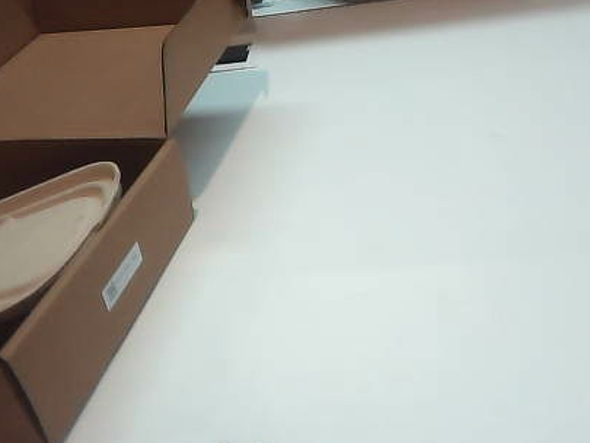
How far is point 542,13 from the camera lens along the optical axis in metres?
0.657

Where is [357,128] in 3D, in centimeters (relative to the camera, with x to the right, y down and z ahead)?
(4.9, -7.2, 51.4)

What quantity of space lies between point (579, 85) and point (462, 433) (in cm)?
34.9

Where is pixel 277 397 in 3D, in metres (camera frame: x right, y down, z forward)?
(-0.008, 0.081, 0.308)

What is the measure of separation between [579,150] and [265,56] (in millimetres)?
341

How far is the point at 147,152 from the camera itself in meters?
0.416

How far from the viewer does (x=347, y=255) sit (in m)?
0.387

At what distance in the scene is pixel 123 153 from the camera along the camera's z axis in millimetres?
422

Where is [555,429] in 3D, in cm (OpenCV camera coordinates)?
(10.8, 8.6, 27.3)

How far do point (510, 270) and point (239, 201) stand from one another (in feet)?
0.611

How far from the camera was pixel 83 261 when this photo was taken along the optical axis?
312 millimetres

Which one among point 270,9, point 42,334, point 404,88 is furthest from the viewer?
point 270,9

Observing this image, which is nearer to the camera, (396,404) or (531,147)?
(396,404)

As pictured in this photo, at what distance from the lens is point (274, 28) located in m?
0.739

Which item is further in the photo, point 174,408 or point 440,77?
point 440,77

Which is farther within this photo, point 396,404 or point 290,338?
point 290,338

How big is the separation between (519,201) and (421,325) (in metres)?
0.123

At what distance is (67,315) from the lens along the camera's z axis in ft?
0.986

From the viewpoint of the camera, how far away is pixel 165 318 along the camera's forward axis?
366 millimetres

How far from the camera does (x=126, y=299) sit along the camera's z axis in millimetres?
352

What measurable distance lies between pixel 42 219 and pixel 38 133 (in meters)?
0.078

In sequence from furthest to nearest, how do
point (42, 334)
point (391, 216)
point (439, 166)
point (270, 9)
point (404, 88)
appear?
point (270, 9)
point (404, 88)
point (439, 166)
point (391, 216)
point (42, 334)
